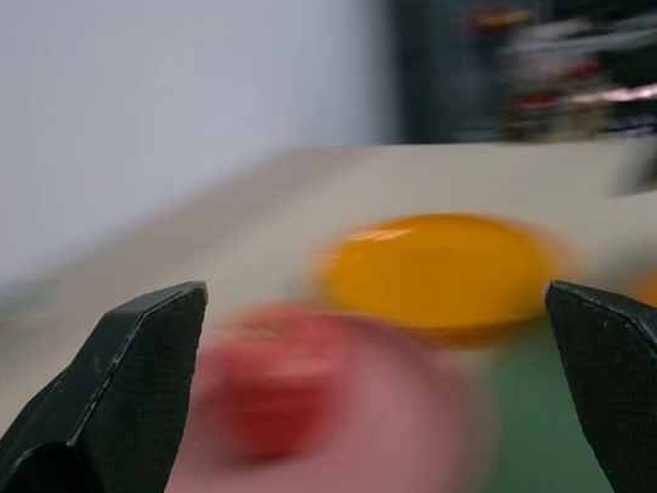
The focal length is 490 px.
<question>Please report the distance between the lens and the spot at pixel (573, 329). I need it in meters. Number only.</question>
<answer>0.088</answer>
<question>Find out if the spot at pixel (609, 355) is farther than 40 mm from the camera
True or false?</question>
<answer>True</answer>
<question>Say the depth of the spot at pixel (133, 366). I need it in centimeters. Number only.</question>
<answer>6.8</answer>
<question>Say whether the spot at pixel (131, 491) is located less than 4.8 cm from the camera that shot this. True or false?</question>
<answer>False</answer>
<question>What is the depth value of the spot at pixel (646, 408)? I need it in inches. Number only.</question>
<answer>2.7</answer>
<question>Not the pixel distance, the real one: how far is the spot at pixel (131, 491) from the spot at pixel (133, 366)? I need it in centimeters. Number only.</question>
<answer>1.7</answer>
